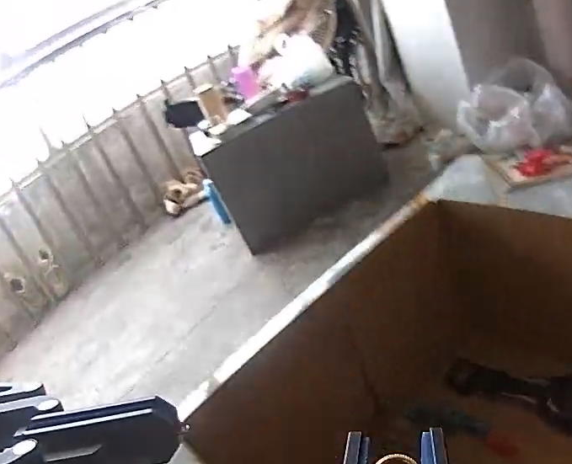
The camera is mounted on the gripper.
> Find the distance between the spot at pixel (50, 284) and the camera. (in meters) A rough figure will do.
2.36 m
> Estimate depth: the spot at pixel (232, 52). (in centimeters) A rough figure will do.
273 cm
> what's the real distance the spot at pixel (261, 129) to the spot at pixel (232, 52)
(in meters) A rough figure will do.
1.34 m
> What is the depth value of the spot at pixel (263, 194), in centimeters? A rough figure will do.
167 cm
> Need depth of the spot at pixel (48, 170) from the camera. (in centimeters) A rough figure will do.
230 cm
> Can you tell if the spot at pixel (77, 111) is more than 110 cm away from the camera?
yes
